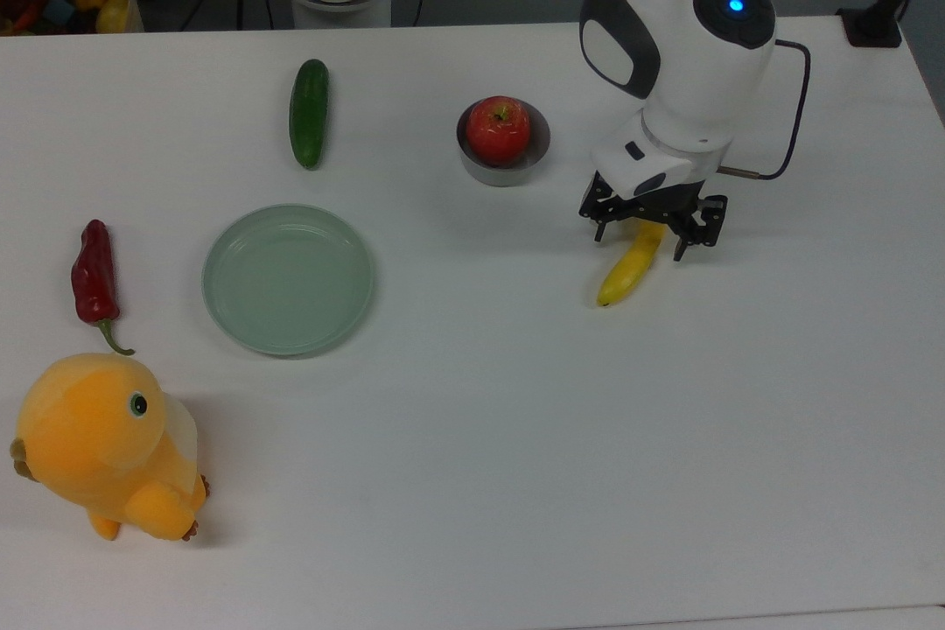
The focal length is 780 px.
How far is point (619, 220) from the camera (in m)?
0.878
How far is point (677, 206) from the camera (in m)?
0.806
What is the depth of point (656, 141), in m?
0.731
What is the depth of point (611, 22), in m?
0.690
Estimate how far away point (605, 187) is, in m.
0.859
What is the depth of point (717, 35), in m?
0.622
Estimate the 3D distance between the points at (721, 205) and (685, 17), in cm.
26.0
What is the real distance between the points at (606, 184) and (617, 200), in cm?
3.9
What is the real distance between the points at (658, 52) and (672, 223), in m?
0.233
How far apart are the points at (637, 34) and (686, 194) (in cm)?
18.4
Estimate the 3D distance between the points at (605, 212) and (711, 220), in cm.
11.6
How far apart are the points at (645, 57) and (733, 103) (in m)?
0.085
